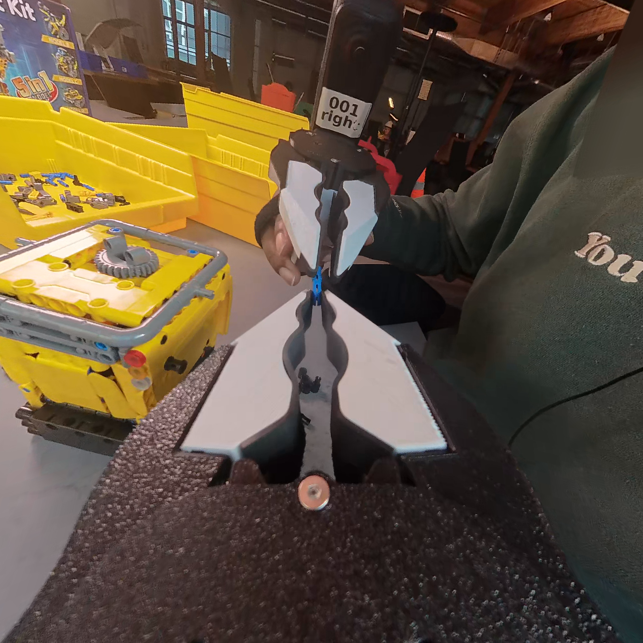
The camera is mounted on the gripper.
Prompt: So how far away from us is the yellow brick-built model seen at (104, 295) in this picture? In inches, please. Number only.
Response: 5

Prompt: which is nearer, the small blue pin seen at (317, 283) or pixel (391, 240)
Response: small blue pin seen at (317, 283)

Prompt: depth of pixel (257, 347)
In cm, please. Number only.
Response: 10

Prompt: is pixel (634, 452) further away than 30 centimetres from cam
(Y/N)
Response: N.

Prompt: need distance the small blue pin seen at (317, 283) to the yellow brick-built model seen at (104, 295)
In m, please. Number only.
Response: 0.10

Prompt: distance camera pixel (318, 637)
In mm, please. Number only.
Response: 37

